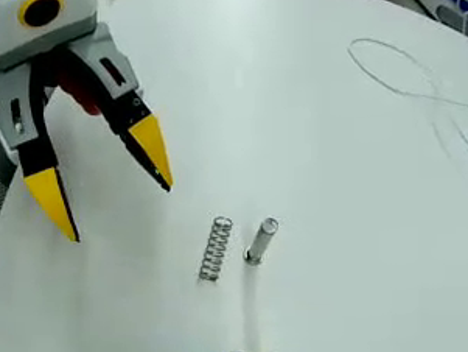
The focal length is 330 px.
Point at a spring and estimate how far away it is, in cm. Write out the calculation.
Position in the image: (220, 235)
Edges: (207, 279), (225, 216)
Size in the image = √((225 - 207)² + (279 - 216)²) = 66 px
True size ≈ 5.3 cm
Depth = focal length × true size / size in the image = 330 × 5.3 / 66 = 26.5 cm
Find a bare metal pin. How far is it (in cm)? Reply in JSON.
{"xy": [254, 256], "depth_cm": 25.6}
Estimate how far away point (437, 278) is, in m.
0.29
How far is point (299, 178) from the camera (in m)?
0.32
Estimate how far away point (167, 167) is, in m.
0.20
